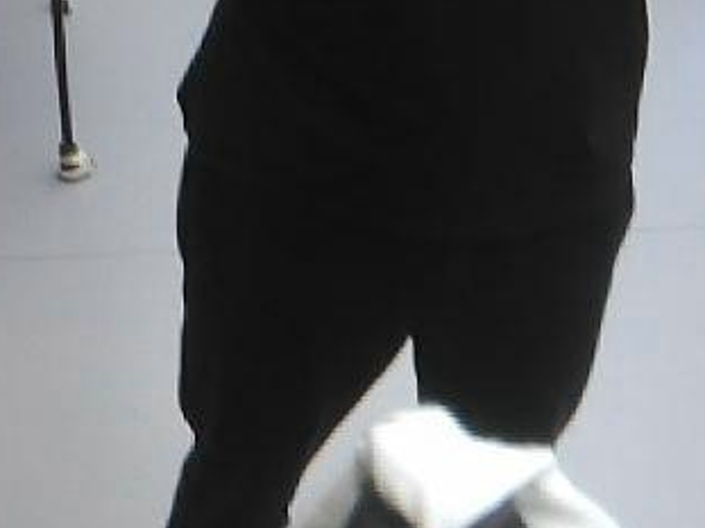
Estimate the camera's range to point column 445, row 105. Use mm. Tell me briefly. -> From where the picture was taken, point column 445, row 105 is about 857 millimeters away.
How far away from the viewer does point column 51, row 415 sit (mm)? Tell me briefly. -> From the lens, point column 51, row 415 is about 2051 millimeters away.
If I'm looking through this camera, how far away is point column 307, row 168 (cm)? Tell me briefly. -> Point column 307, row 168 has a depth from the camera of 89.7 centimeters.
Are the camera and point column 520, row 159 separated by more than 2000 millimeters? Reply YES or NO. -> NO
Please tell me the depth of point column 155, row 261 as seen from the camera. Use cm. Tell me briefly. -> The camera is separated from point column 155, row 261 by 248.4 centimeters.
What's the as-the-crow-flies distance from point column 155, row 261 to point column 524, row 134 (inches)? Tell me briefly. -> The 3D distance between point column 155, row 261 and point column 524, row 134 comes to 66.9 inches.
